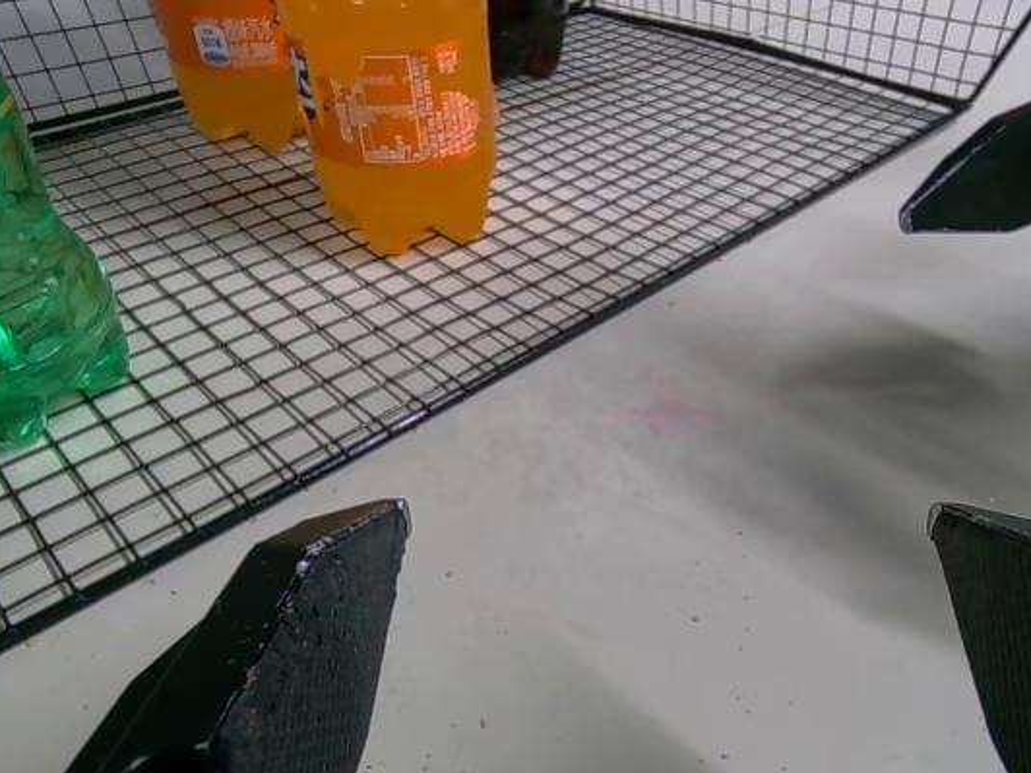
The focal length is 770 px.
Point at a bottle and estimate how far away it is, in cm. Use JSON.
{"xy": [394, 72], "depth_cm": 22.5}
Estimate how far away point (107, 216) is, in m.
0.295
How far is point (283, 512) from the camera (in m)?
0.182
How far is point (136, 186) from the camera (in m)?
0.313
